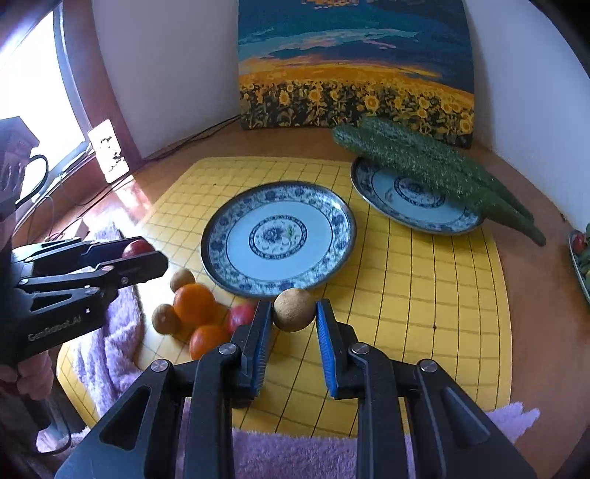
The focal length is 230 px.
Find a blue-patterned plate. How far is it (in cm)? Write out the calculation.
Position in the image: (279, 237)
Endpoints: (201, 257), (353, 219)
Size in pixels = sqrt((353 - 201)^2 + (257 - 219)^2) = 157 px
True size: about 14.6 cm
Depth = focal length * true size / size in pixels = 230 * 14.6 / 157 = 21.4 cm
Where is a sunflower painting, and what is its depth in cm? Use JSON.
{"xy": [318, 62], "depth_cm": 32.9}
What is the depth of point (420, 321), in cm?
15.1
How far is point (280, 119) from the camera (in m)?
0.414
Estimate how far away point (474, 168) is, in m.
0.189
